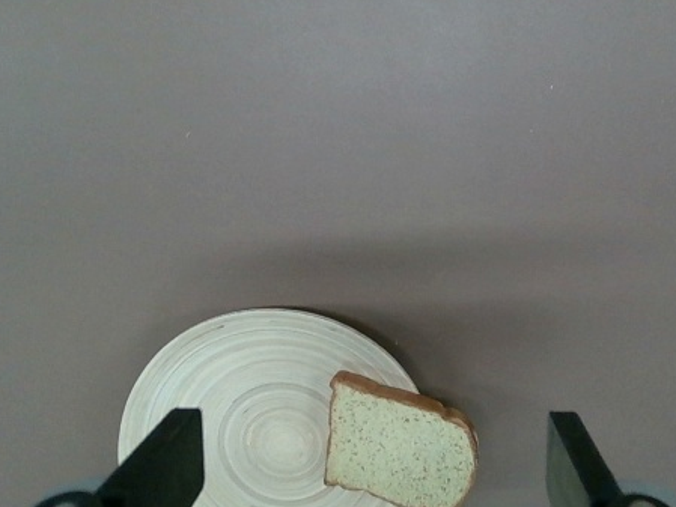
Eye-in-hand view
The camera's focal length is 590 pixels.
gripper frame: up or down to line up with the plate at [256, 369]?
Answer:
down
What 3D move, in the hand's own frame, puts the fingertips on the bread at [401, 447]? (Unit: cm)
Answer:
0.2 cm left, 19.2 cm down and 34.7 cm forward
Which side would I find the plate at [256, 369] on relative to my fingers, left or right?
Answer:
left
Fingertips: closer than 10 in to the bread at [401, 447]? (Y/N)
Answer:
N
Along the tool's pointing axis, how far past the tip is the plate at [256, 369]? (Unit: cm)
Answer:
38.4 cm
